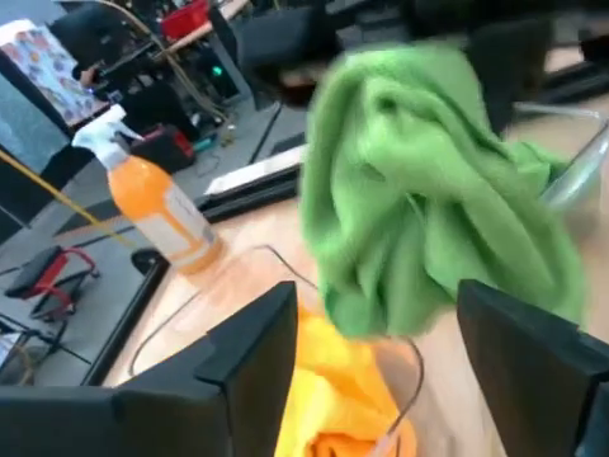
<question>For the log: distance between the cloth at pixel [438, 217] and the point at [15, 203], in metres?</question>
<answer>Approximately 5.871 m.</answer>
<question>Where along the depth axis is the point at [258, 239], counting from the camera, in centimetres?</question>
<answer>Roughly 65.2 cm from the viewpoint.</answer>
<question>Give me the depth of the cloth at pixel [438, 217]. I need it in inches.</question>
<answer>It's about 4.8 in away.</answer>
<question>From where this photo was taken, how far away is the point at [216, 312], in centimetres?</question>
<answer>The point at [216, 312] sits about 56.5 cm away.</answer>
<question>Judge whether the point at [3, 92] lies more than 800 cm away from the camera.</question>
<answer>no</answer>
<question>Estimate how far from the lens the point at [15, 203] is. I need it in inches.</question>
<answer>Roughly 194.9 in.</answer>
